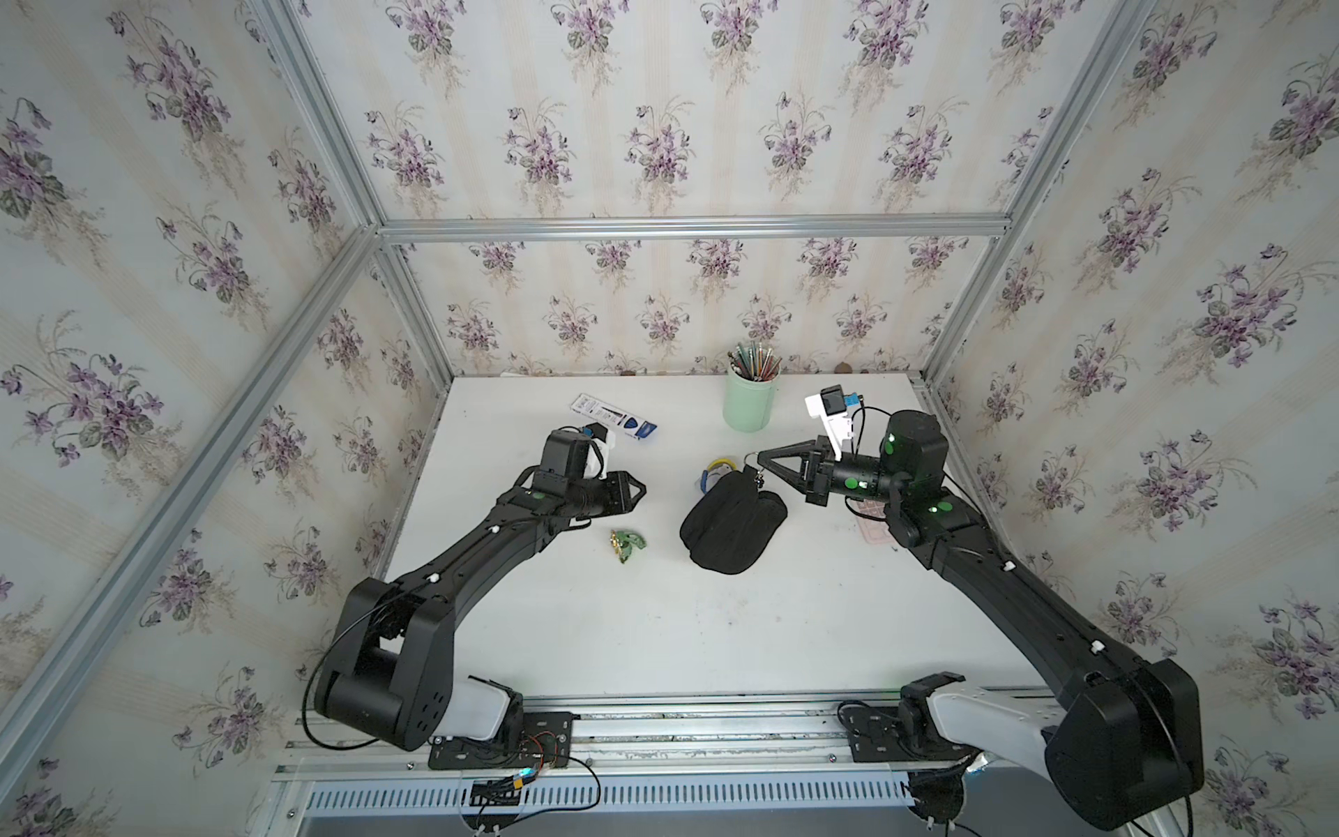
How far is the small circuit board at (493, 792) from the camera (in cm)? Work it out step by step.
Actual size ≈ 7.2 cm
Edges: (467, 794), (519, 790)
Size in pixels = sqrt((519 - 467)^2 + (794 - 790)^2) = 52 px
Focal length ≈ 510 px
Depth = focal length * actual size / size in pixels = 510 * 7.2 / 52 = 70.6 cm
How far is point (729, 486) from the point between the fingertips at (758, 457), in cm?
6.8
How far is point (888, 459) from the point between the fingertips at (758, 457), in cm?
17.2
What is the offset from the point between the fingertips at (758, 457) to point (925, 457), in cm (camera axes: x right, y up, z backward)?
16.3, 1.1, 14.1
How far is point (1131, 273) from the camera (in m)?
0.76
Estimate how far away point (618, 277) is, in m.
1.09
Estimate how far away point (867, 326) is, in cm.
118.4
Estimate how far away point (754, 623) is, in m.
0.87
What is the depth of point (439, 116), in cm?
83.9
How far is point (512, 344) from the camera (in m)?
1.21
